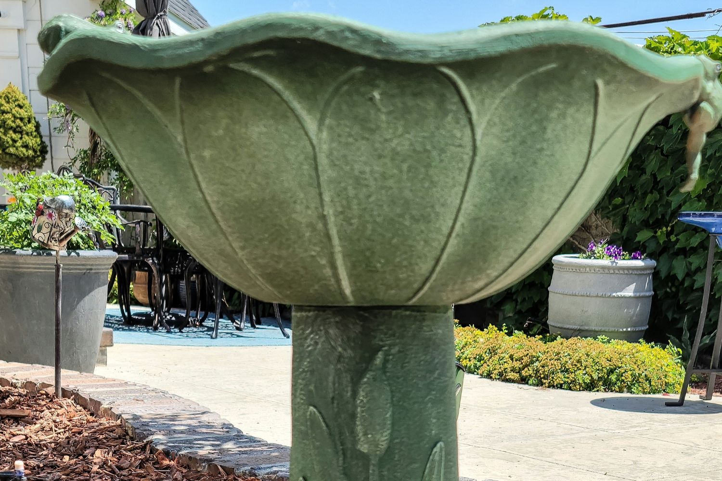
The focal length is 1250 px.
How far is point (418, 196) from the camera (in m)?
2.392
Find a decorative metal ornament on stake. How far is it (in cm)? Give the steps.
Position in the image: (56, 239)
Edge pixels: (55, 197), (58, 396)
Size in pixels = sqrt((58 - 55)**2 + (396 - 197)**2) = 199 px
Actual size ~ 71.0 cm
Distance from the camera = focal length * actual size / size in pixels = 1250 * 71.0 / 199 = 446.0 cm
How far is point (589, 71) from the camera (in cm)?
235.1
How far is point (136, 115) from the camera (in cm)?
246.4
